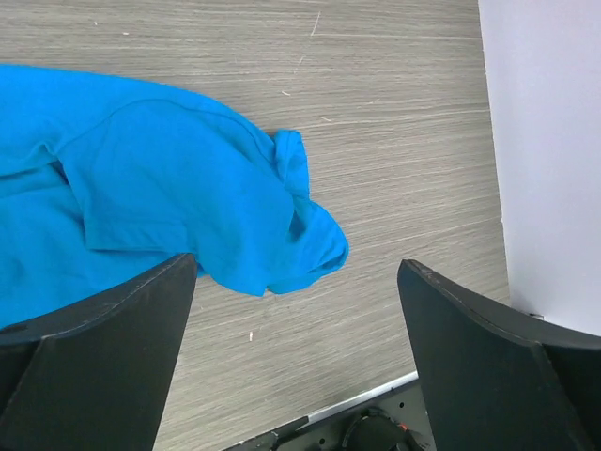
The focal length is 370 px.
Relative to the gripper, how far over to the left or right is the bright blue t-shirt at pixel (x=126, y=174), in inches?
5.0 to the left
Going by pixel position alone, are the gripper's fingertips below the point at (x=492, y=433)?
no
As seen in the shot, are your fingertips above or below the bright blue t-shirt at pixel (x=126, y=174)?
below
